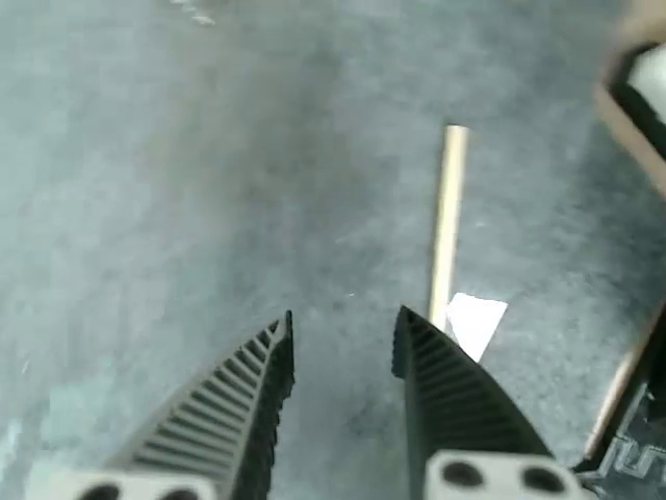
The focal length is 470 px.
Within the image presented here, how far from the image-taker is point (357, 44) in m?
0.17

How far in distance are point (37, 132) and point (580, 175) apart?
0.21m

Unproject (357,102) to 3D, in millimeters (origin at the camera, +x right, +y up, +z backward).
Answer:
(10, 55, -174)

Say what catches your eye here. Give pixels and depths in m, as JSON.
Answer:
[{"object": "small white scrap", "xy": [476, 322], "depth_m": 0.179}]

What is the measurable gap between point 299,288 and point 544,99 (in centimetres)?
11.3

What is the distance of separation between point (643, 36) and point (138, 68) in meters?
0.18

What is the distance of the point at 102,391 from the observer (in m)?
0.20

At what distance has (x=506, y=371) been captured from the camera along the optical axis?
0.18 metres

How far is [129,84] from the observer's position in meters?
0.18

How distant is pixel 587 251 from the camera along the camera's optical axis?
17.1cm

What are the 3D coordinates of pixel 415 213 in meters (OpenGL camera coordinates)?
(0.032, 0.014, -0.177)

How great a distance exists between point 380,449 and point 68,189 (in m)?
0.17

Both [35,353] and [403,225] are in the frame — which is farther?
[35,353]

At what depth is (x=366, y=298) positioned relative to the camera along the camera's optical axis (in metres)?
0.18

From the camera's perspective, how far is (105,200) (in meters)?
0.19

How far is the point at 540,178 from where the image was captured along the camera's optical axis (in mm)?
169

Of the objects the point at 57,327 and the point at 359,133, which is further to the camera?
the point at 57,327
